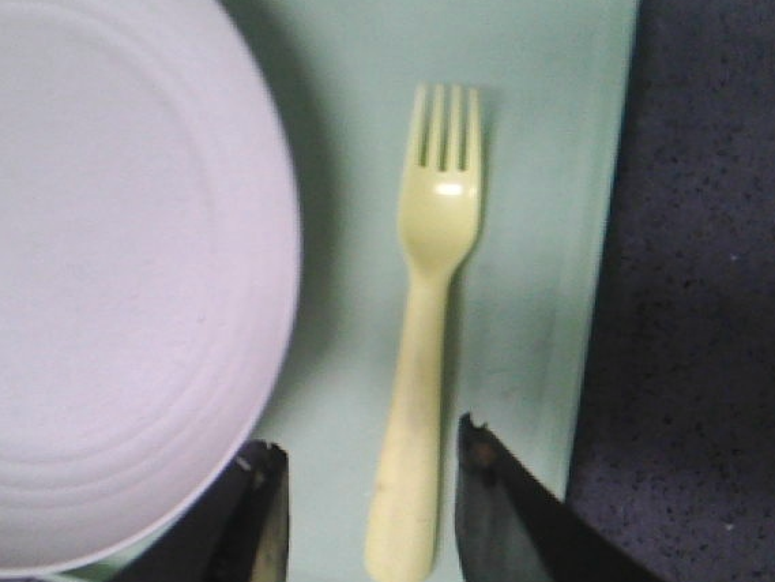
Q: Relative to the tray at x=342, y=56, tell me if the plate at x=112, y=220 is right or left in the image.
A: left
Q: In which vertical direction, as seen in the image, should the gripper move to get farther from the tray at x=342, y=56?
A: down
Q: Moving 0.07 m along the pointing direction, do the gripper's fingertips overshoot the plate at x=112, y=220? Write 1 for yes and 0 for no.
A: 0
